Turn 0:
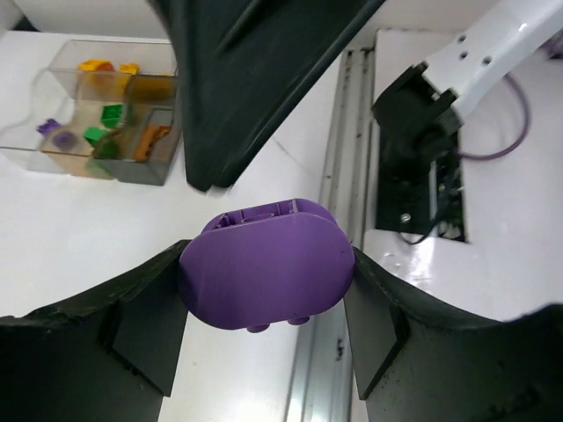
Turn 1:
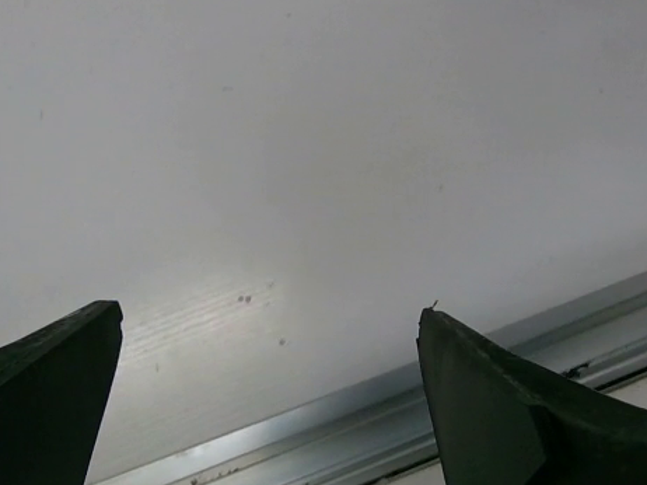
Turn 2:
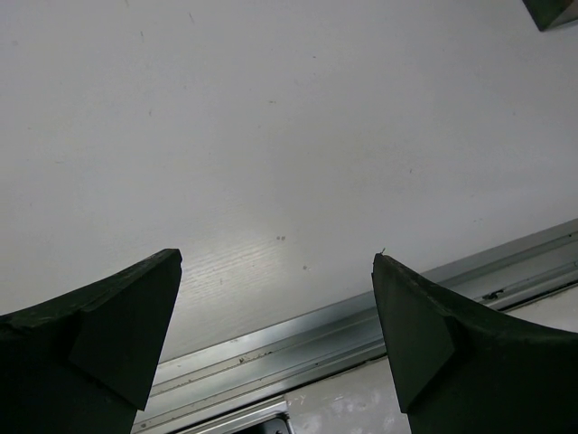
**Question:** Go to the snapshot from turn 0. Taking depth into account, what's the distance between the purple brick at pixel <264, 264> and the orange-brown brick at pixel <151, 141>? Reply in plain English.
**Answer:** I get 0.454m.

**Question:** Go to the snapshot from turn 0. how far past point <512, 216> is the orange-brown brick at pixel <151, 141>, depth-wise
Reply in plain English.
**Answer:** The orange-brown brick at pixel <151, 141> sits 0.068m further back.

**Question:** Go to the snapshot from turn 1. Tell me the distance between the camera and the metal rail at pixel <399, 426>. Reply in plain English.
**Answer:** It's 0.386m away.

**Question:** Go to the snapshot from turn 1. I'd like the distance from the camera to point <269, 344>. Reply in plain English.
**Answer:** Roughly 0.385m.

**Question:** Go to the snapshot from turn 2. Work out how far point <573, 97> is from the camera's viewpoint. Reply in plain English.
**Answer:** About 0.414m.

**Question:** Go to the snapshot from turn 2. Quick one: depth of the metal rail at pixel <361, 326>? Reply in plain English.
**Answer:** Close to 0.374m.

